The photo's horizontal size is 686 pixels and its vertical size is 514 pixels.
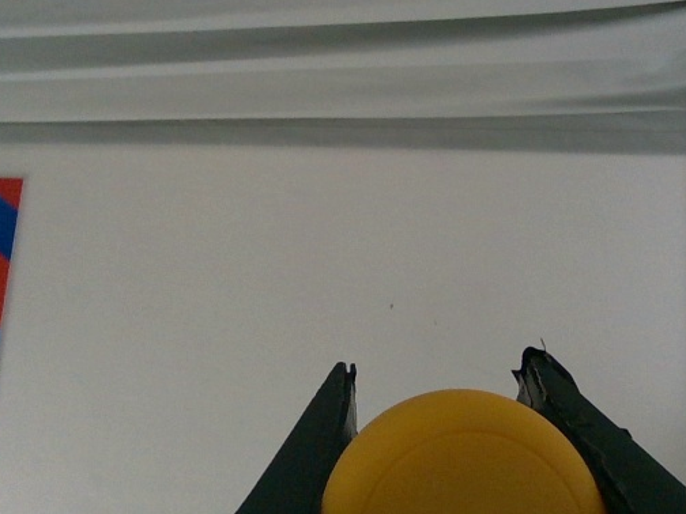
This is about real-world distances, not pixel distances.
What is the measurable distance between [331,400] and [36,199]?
990 mm

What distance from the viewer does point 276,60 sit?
626 mm

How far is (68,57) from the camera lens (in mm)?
650

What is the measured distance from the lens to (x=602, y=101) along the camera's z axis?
28.43 inches

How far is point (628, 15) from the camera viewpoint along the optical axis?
545 mm

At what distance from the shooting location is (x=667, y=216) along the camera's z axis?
72.0 centimetres

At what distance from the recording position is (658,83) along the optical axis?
68.6 centimetres

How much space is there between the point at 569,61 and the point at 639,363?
404 millimetres

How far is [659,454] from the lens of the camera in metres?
0.682

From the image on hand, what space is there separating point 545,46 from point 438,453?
24.53 inches

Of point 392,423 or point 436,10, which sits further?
point 436,10

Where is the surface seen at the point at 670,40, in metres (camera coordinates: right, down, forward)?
(0.368, -0.244, 0.581)

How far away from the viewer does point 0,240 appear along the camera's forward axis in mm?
930

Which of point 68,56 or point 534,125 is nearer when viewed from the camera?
point 68,56

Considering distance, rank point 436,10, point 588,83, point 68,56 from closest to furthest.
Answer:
point 436,10 < point 68,56 < point 588,83

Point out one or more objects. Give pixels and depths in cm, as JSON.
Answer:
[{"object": "round yellow cap", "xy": [467, 486], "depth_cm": 6.4}]

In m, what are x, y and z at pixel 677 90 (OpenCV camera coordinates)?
(0.452, -0.226, 0.701)

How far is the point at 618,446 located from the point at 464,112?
29.34 inches
